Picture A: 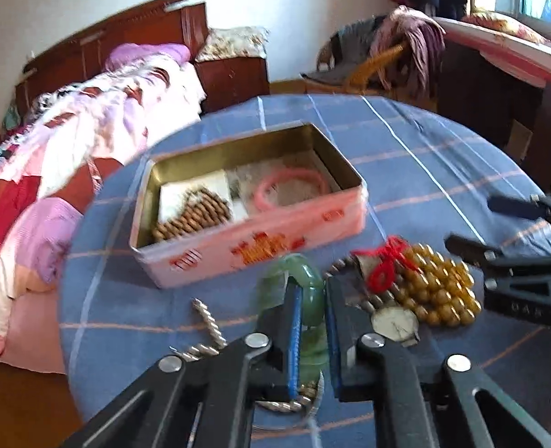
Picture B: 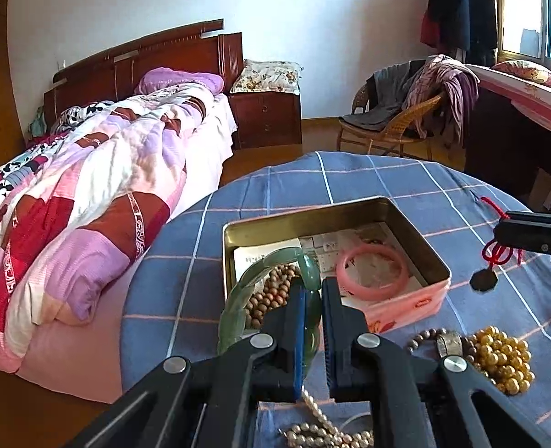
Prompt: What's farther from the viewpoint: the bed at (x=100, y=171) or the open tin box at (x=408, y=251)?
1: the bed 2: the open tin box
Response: 1

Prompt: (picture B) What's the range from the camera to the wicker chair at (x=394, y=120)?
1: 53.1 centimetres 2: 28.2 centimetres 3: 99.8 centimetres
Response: 3

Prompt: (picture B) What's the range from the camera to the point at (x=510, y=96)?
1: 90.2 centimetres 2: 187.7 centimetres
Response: 1

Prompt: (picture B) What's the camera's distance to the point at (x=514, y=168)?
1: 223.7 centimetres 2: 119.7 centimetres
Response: 2

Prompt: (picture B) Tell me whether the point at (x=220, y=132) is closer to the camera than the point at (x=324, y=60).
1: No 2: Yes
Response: 2

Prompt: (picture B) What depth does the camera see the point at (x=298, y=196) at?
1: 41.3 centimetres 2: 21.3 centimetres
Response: 1

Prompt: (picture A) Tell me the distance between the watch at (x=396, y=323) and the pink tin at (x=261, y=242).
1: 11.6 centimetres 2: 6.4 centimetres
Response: 1

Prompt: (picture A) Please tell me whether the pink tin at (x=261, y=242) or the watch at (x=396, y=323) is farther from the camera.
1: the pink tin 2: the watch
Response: 1

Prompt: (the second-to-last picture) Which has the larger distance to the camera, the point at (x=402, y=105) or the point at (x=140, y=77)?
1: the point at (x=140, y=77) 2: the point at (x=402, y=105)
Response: 1

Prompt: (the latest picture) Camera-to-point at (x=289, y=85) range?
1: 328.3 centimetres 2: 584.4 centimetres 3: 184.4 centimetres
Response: 3

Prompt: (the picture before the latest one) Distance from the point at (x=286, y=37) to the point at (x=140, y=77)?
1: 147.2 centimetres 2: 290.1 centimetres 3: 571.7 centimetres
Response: 1

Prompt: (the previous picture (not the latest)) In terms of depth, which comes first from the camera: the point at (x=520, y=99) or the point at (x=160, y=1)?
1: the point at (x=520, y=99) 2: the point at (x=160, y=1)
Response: 1

